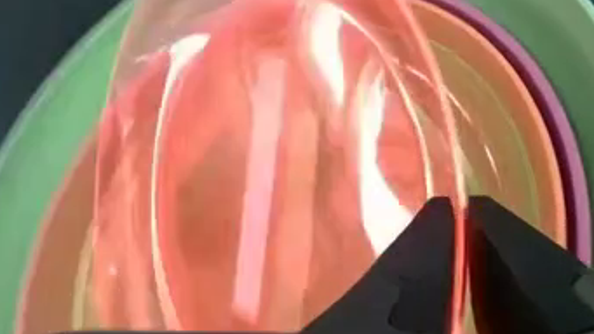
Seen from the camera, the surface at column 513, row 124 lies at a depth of 5.6 inches.
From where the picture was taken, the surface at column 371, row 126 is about 5.5 inches away.
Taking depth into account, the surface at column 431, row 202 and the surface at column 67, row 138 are 7.1 inches apart.
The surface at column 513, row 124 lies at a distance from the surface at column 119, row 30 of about 6.8 inches.
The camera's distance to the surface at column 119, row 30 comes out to 9.8 inches.
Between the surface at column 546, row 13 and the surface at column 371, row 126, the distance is 2.4 inches.
